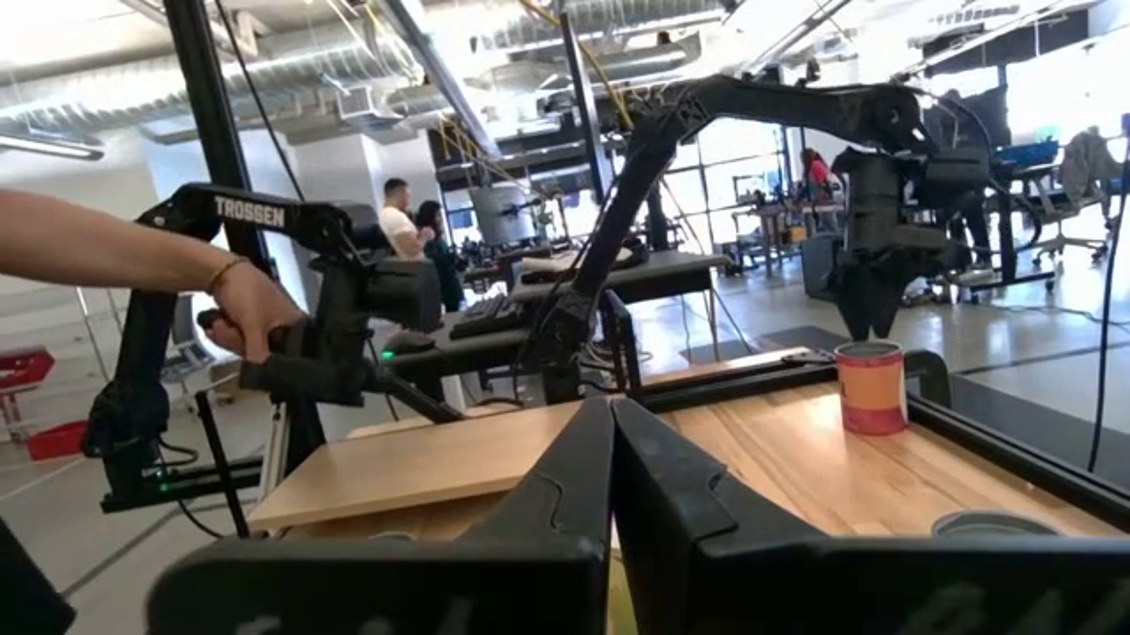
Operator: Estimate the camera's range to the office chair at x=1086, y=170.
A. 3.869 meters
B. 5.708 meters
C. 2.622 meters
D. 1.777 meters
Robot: A.
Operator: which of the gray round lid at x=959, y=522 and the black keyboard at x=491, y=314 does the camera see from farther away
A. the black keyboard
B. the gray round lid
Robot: A.
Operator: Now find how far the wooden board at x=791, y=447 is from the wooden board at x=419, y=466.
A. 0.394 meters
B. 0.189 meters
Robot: A.
